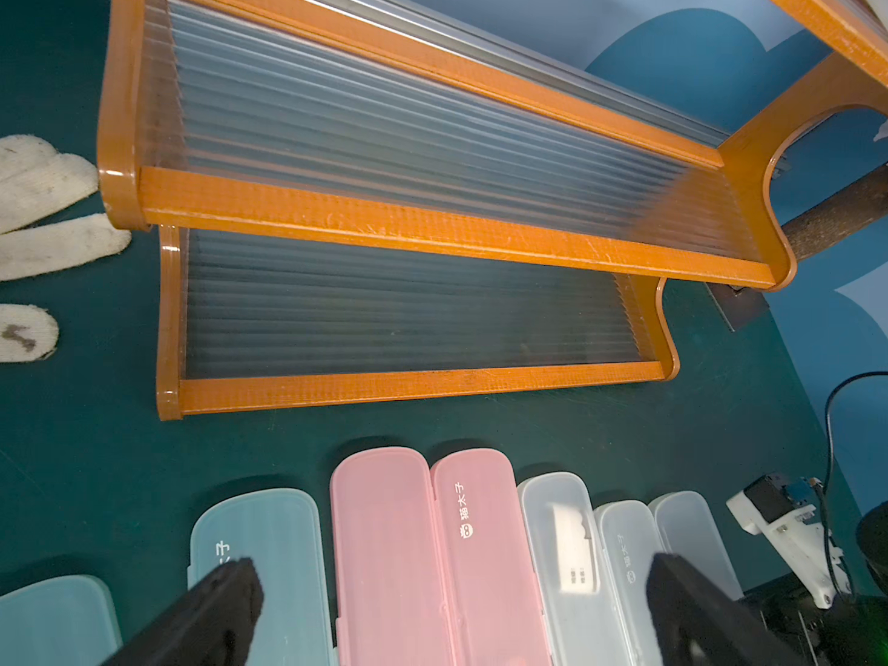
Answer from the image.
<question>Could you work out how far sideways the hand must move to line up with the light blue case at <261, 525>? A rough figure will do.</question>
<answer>120 mm to the left to line up with the light blue case at <261, 525>.</answer>
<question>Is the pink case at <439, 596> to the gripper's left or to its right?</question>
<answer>Should be left.</answer>
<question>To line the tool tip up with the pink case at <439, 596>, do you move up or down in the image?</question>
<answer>Down, in the camera frame.</answer>
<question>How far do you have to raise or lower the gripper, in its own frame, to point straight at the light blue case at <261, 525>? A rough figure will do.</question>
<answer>For the arm to point straight at the light blue case at <261, 525>, its up/down shift in gripper coordinates is 128 mm down.</answer>
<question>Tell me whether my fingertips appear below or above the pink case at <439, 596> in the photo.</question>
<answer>In the photo, the fingertips are above the pink case at <439, 596>.</answer>
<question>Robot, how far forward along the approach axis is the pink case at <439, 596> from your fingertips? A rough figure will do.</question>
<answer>Close to 115 mm.</answer>
